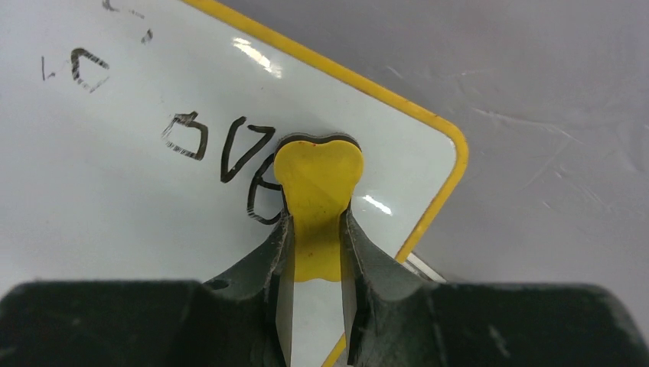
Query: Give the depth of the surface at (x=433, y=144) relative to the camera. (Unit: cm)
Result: The surface at (x=433, y=144) sits about 15.6 cm away.
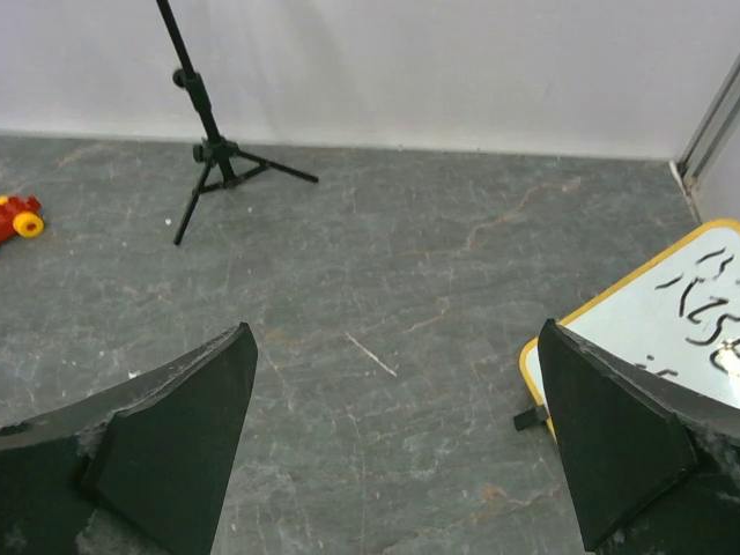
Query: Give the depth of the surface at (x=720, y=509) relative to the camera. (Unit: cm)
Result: The surface at (x=720, y=509) sits about 6.2 cm away.
